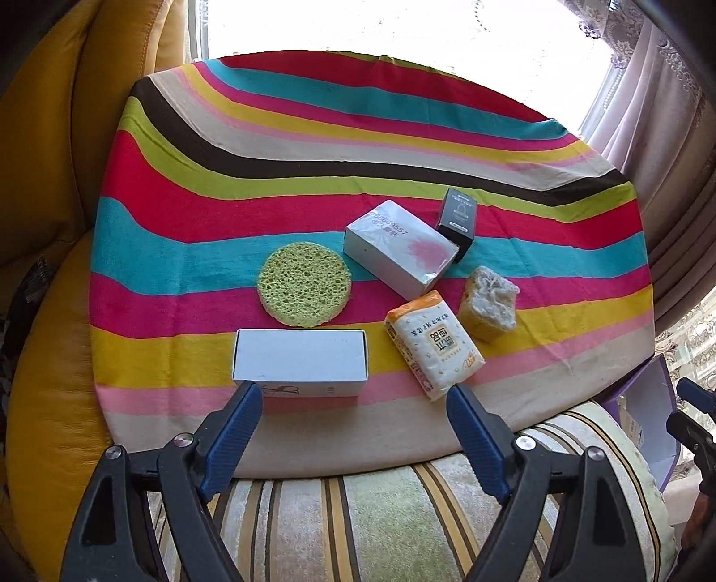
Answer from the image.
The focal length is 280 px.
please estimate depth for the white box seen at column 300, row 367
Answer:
16.1 centimeters
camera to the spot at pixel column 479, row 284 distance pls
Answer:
23.2 centimeters
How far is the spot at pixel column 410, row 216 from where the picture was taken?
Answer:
25.2 centimeters
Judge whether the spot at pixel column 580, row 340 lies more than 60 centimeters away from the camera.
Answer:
no
